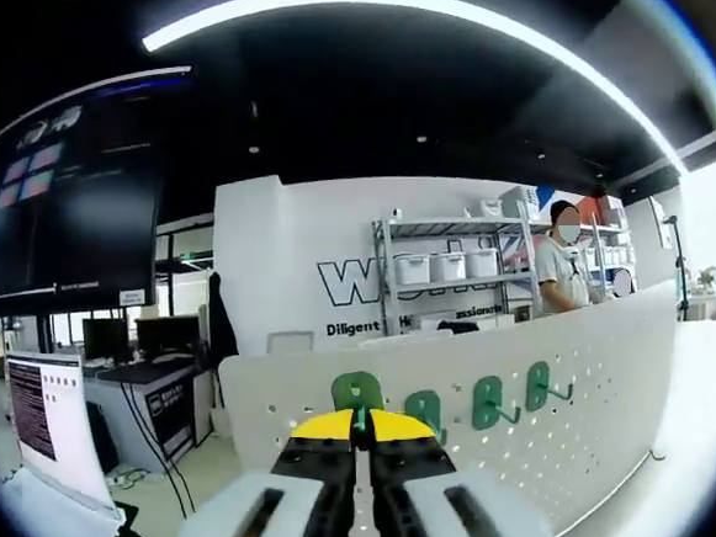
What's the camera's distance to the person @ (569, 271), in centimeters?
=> Looking through the camera, the person @ (569, 271) is about 123.1 cm away.
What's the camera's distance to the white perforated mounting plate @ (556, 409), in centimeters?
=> Looking through the camera, the white perforated mounting plate @ (556, 409) is about 15.7 cm away.
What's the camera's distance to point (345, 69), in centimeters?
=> Looking through the camera, point (345, 69) is about 157.8 cm away.
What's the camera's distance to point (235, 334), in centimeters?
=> Looking through the camera, point (235, 334) is about 235.9 cm away.
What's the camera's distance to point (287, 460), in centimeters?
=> Looking through the camera, point (287, 460) is about 6.3 cm away.
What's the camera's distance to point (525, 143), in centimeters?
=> Looking through the camera, point (525, 143) is about 230.4 cm away.
